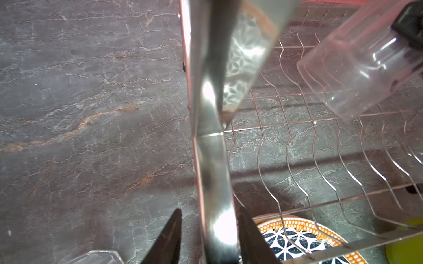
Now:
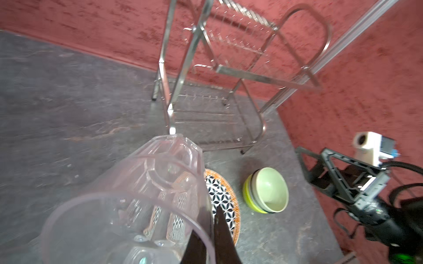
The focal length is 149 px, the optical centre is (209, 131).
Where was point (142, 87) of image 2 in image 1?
[143, 24]
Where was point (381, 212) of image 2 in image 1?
out of view
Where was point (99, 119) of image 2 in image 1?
[61, 101]
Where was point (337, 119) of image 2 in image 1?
out of view
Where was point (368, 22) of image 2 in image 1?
out of view
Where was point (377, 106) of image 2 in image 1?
out of view
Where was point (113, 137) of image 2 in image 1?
[85, 136]
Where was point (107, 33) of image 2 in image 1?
out of view
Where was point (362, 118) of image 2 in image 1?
out of view
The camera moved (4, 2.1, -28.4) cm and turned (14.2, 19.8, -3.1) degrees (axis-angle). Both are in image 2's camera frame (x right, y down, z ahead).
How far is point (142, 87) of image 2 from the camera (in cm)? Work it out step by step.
In image 1: (143, 24)
Lens distortion: small, but non-square pixels can throw off triangulation
Estimated depth: about 53.4 cm
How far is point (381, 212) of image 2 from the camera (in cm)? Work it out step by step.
In image 1: out of view, so can't triangulate
Estimated depth: about 25.8 cm
